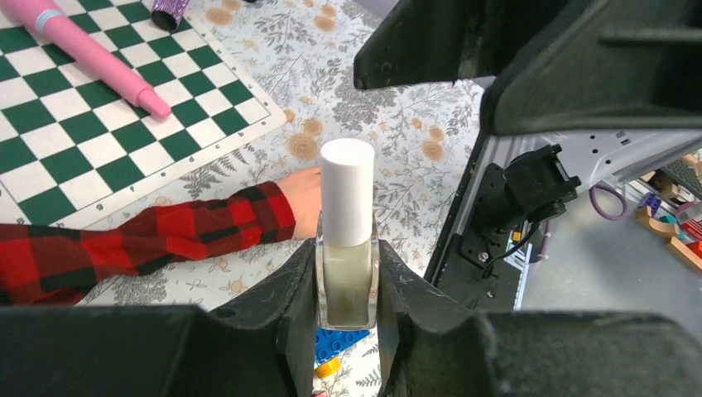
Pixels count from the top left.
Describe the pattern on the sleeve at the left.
It has a red and black checked plaid pattern.
Could you work out the distance between the spot at (x=483, y=169) and the small pale bottle at (x=347, y=285)? Roughly is fine.
54 cm
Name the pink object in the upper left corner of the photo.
a marker or pen
Give an estimate of the distance between the spot at (x=683, y=203) and the spot at (x=3, y=216). Roughly is fine.
115 cm
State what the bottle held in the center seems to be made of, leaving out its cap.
clear glass or plastic
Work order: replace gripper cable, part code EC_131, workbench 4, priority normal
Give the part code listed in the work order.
EC_131
